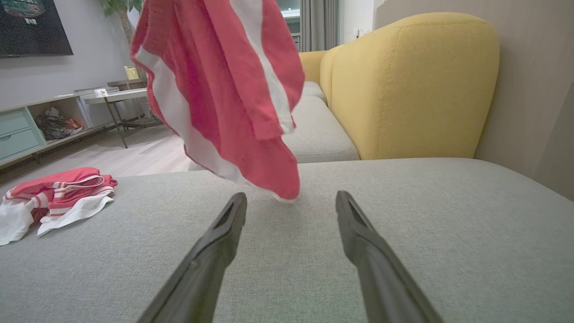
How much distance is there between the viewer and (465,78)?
50.6cm

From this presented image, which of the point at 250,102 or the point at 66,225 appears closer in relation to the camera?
the point at 250,102

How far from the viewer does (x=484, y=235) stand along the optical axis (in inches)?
10.54

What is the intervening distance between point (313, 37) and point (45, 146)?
10.439 ft

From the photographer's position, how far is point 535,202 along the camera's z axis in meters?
0.323

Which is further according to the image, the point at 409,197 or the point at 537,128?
the point at 537,128

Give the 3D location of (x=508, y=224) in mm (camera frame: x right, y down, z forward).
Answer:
(287, 83, 282)

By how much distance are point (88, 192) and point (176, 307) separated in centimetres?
48.6

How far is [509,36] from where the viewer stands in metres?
0.480

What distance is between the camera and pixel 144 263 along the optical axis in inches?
10.54

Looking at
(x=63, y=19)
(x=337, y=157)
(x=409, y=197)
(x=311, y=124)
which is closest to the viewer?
(x=409, y=197)

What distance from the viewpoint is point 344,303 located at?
0.210m

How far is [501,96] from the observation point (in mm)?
508

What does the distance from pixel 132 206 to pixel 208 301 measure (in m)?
0.406

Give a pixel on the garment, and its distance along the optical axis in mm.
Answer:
(215,80), 245 mm

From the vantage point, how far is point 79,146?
2.221m

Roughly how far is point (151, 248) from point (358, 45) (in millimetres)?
854

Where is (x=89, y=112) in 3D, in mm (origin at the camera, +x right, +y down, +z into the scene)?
(-1908, -464, 2102)
